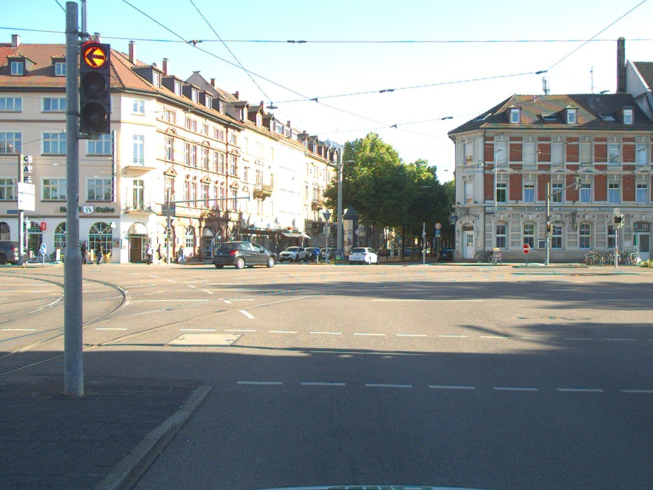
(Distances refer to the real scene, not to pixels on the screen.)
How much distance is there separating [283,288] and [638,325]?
10719 mm

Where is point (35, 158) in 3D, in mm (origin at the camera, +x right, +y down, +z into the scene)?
(-25135, -7159, 57711)

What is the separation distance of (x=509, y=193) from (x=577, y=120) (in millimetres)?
8819

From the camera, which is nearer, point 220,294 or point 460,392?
point 460,392

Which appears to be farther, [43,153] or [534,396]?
[43,153]

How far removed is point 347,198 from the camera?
6902cm

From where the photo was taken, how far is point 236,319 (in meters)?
12.2

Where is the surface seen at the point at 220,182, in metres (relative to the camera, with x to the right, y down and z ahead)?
(-11.54, -6.47, 72.37)

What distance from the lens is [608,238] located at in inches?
2429

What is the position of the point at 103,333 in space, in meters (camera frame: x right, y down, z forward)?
(-3.44, 1.30, 10.30)

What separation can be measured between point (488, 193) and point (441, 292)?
40.1 meters

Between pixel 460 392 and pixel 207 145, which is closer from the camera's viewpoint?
pixel 460 392

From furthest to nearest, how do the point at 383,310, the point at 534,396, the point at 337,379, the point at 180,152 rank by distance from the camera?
the point at 180,152 > the point at 383,310 > the point at 337,379 > the point at 534,396

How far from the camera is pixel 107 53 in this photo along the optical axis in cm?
617

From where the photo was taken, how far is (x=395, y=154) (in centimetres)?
6965

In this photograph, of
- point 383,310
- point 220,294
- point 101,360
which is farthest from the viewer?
point 220,294

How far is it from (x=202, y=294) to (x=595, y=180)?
4823cm

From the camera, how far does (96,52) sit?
6.16 meters

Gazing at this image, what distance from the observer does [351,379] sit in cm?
734

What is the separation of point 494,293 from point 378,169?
170ft

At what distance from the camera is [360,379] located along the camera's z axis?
24.3 feet

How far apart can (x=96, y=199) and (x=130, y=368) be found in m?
53.8

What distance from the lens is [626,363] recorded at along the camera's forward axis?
8.47 meters
